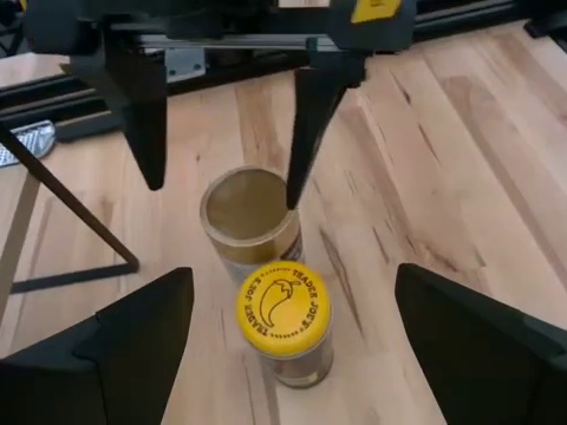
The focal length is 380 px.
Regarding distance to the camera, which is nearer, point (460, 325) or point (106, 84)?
point (460, 325)

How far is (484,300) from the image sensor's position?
81mm

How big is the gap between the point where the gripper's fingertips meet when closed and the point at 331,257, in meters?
0.222

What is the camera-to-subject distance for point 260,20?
0.582 ft

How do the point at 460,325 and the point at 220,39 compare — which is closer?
the point at 460,325

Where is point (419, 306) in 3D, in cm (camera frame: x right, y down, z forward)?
(3.3, 2.3, 9.5)

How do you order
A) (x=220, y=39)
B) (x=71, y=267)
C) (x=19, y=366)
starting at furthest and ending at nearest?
(x=71, y=267) → (x=220, y=39) → (x=19, y=366)

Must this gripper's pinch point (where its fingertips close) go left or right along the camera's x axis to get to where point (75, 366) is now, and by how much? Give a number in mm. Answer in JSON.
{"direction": "left", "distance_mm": 35}

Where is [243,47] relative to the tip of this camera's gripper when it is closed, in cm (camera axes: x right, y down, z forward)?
(-2.4, -10.0, 7.4)

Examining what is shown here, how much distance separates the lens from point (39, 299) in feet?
1.109

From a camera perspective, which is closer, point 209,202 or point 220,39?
point 220,39

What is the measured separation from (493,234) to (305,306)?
0.692 feet

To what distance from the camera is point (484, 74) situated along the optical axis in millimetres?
435

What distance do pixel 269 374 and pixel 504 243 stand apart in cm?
21.6

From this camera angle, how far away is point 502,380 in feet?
0.222

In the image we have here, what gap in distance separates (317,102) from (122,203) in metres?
0.287

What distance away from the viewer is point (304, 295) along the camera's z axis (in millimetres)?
195

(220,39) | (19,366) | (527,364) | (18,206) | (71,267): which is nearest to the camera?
(19,366)

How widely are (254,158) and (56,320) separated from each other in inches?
9.48

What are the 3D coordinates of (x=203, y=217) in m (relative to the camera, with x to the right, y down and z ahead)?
(-0.048, 0.003, 0.228)

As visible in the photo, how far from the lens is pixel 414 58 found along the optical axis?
1.524ft

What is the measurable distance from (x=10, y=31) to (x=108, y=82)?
2.771 meters

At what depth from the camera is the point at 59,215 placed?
39.2 centimetres

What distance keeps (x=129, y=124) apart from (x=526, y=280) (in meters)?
0.302

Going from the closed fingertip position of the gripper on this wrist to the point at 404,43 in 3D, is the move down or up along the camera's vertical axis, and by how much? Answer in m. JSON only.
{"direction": "up", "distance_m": 0.083}

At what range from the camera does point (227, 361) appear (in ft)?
0.947

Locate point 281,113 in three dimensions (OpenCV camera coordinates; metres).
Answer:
(-0.003, -0.112, 0.437)
